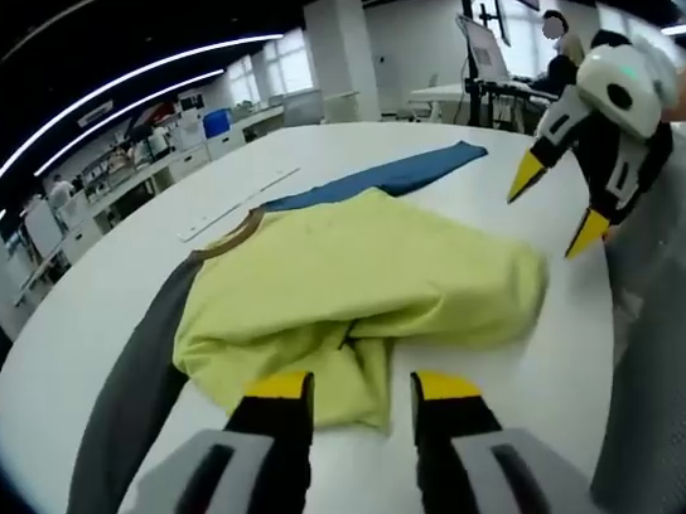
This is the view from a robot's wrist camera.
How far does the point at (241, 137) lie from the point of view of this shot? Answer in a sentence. The z-distance from the camera to the point at (241, 137) is 228.8 centimetres.
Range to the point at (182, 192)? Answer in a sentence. Relative to the camera, the point at (182, 192) sits at a depth of 69.8 centimetres.
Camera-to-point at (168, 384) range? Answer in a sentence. The point at (168, 384) has a depth from the camera of 18.5 centimetres.
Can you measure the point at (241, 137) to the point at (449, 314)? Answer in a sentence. The segment joining the point at (241, 137) and the point at (449, 314) has a length of 266.8 centimetres.
